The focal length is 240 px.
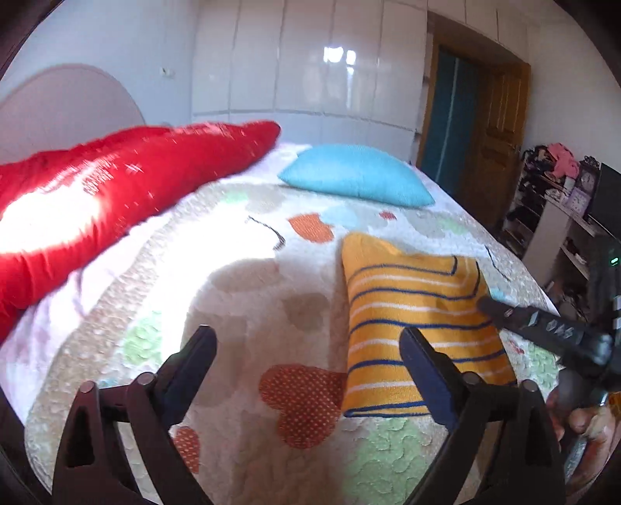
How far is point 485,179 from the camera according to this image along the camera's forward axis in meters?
2.130

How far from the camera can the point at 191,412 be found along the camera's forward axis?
185mm

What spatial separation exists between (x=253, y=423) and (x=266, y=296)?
7.01 inches

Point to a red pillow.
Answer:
(109, 187)

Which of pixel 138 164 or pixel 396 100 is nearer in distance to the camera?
pixel 138 164

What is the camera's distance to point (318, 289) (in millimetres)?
348

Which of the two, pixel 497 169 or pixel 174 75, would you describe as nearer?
pixel 174 75

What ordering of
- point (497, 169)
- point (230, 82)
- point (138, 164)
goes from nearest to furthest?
point (138, 164) < point (230, 82) < point (497, 169)

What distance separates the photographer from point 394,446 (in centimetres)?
16.9

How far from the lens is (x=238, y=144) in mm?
806

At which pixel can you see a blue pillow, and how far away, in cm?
[357,179], 61.4 cm

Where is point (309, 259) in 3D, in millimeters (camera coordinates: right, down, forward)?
(5, -6, 410)

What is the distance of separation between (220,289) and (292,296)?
10.6 cm

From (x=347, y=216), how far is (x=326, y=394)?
417 millimetres

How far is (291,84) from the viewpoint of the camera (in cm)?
164.1

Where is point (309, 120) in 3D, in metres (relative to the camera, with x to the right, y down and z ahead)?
(0.022, -1.227, 1.825)

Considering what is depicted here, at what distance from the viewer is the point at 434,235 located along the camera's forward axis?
0.503 m

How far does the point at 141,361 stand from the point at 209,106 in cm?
231.0

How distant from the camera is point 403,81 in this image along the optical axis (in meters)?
1.551

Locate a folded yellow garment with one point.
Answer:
[419, 330]
